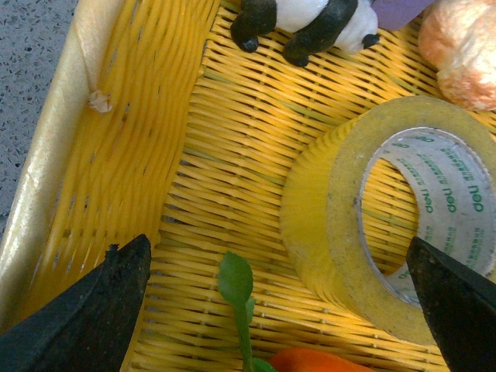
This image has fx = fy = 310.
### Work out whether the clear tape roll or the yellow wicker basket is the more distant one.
clear tape roll

